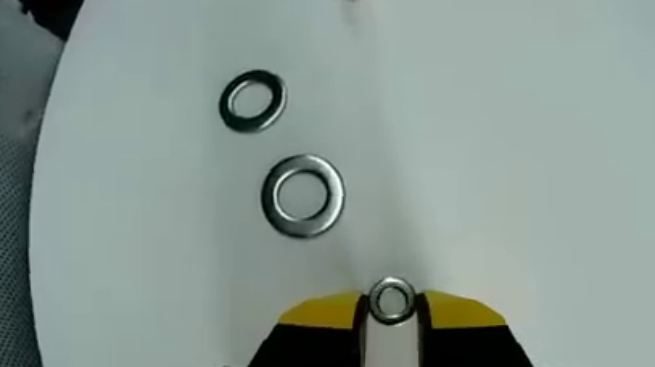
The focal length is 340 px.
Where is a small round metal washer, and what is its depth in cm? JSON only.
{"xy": [298, 164], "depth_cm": 15.0}
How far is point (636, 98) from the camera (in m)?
0.177
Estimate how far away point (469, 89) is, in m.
0.172
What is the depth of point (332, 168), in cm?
15.0
